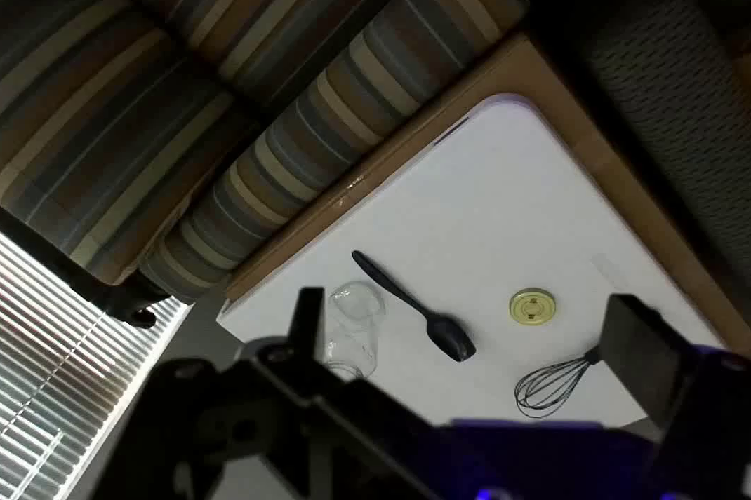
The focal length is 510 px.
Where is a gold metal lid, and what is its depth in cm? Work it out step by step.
Location: (533, 304)
Opposite edges: (509, 306), (556, 306)
Apparent span = 556 - 509 = 47 px
Real span ≈ 6.7 cm
Depth = focal length × real span / apparent span = 510 × 6.7 / 47 = 72.7 cm
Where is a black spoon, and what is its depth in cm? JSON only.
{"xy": [446, 332], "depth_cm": 80.2}
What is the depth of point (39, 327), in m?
1.110
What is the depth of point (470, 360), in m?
0.863
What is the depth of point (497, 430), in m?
0.094
